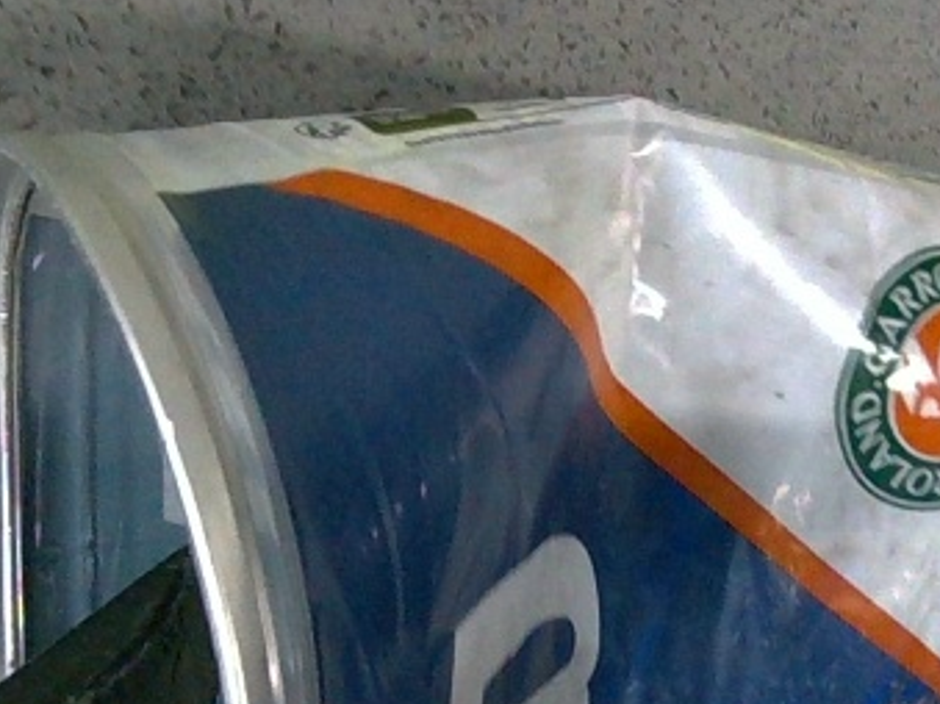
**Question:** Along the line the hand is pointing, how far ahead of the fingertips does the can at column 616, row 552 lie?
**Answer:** 8 mm

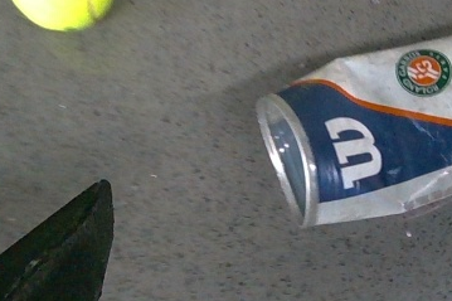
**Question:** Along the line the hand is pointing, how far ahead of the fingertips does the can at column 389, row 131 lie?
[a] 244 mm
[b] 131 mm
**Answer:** [b] 131 mm

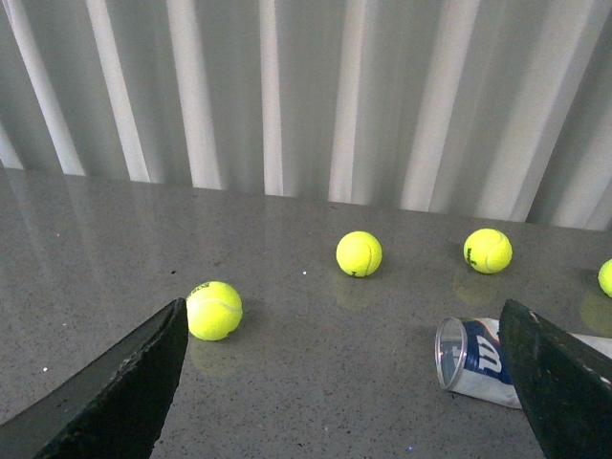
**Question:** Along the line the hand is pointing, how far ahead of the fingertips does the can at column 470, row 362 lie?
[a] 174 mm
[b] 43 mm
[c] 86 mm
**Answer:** [a] 174 mm

